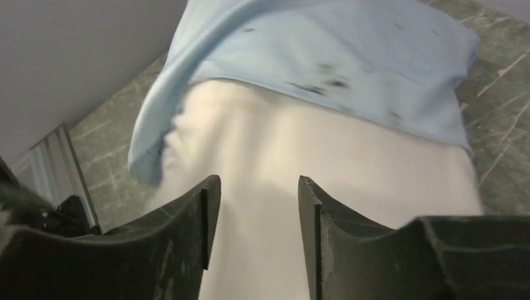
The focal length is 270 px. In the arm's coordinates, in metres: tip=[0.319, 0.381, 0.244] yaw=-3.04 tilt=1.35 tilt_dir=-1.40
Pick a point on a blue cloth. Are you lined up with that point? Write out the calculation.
Blue cloth: at (376, 73)
Going straight down, the gripper lands at: (274, 199)
Offset right in the picture ≈ 0.079 m
Offset up in the picture ≈ 0.092 m
Picture right, in the arm's axes = (cos(yaw), sin(yaw)) = (cos(-3.04), sin(-3.04)) = (-0.995, -0.101)
Picture up, in the arm's axes = (-sin(yaw), cos(yaw)) = (0.101, -0.995)
Move = offset right × picture right + offset up × picture up = 0.079 × (-0.995, -0.101) + 0.092 × (0.101, -0.995) = (-0.069, -0.100) m
Target = tip + move = (0.319, 0.381) + (-0.069, -0.100) = (0.250, 0.281) m
Length of the move = √((-0.069)² + (-0.100)²) = 0.121 m
Lined up (within 0.02 m)? 0.121 ≥ 0.02, so no
